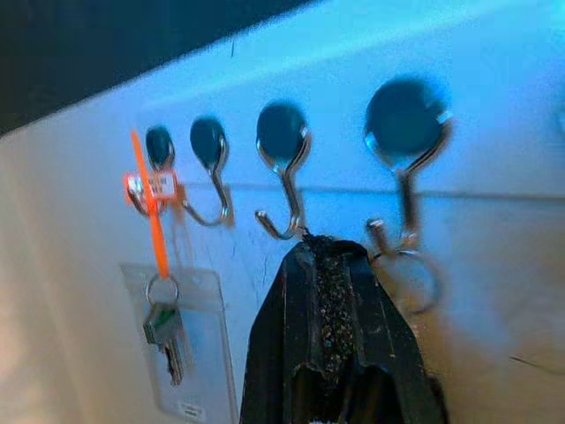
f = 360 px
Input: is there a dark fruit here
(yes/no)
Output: No.
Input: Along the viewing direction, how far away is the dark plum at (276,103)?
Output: I can't see the dark plum here.
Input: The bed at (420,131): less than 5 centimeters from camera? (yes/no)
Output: I'd need a view that shows the bed, and this one doesn't.
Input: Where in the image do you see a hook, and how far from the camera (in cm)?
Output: (402,124), 8.7 centimeters
